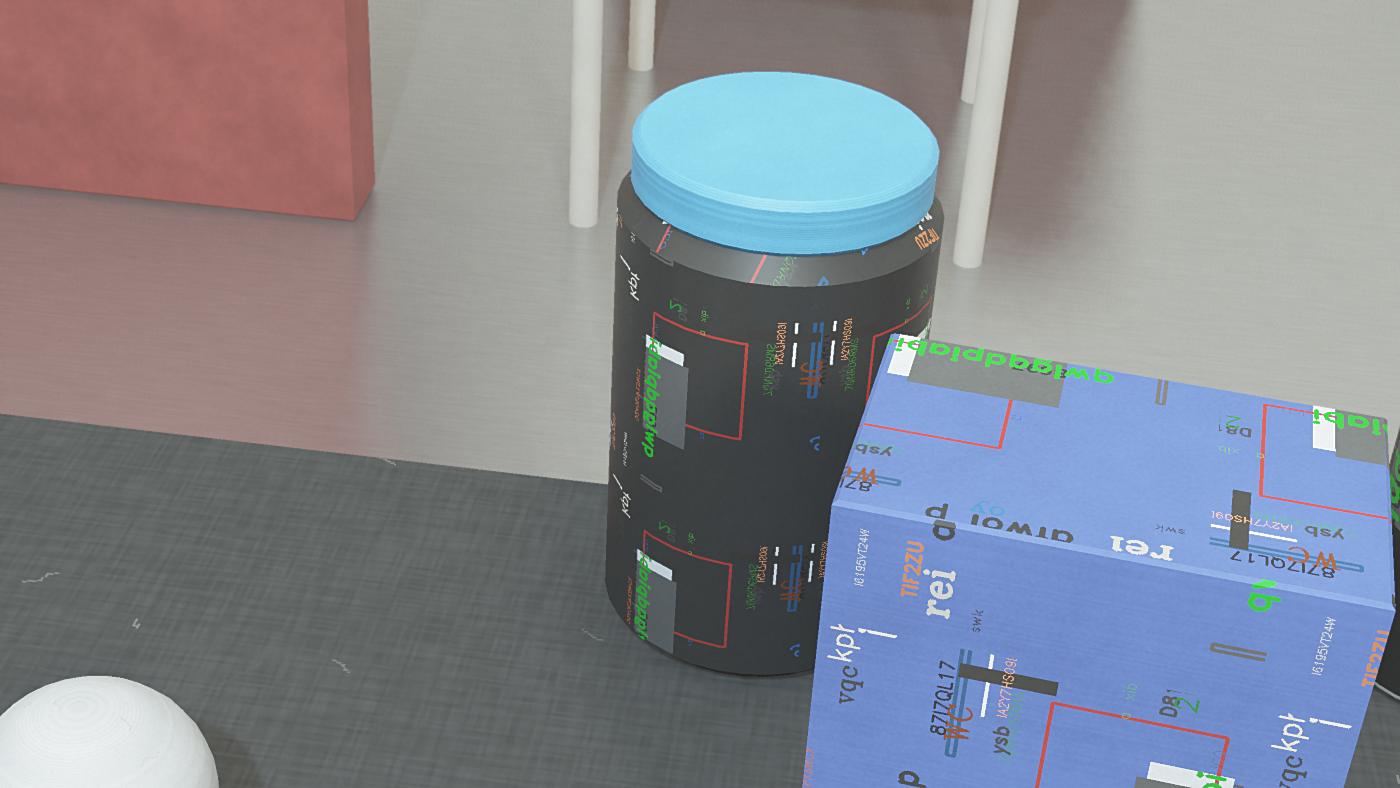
Q1. How far is the jar at x=754, y=349 located from the spot at x=1285, y=744? Give it in cm. Just the number.
A1. 18.5

Q2. Any idea how far the spot at x=1210, y=77 is from the spot at x=893, y=86? Give it in cm. Just the number.
A2. 38.2

Q3. depth check: the jar at x=754, y=349 vs the spot at x=1210, y=77, which is farther
A3. spot at x=1210, y=77

Q4. How much distance separates the camera from the spot at x=802, y=600? Give it in cm. Just the number.
A4. 54.8

Q5. Compared with the spot at x=1396, y=538, is the spot at x=1285, y=744 farther from the camera? True or false?
A5. False.

Q6. how far between the spot at x=1138, y=227 and the spot at x=802, y=600
Give it in cm. Just the number.
A6. 163.9

